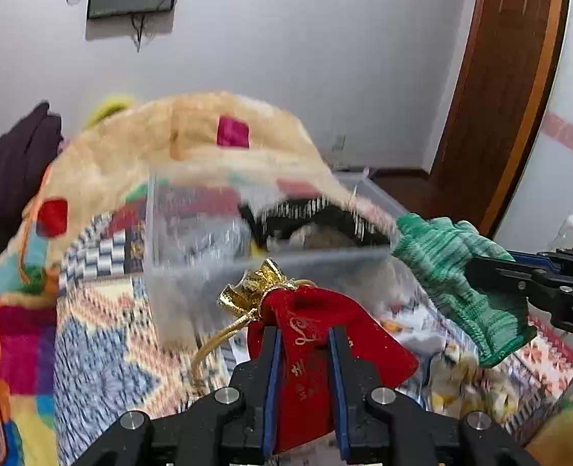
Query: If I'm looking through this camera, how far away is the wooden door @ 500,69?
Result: Approx. 1509 mm.
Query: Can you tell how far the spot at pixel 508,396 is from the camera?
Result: Approx. 184 mm.
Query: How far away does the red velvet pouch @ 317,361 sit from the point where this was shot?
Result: Approx. 108 mm.
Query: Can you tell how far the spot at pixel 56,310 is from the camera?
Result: Approx. 354 mm.
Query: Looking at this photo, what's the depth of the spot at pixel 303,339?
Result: Approx. 110 mm.
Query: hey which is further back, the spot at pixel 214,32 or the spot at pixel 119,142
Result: The spot at pixel 214,32.
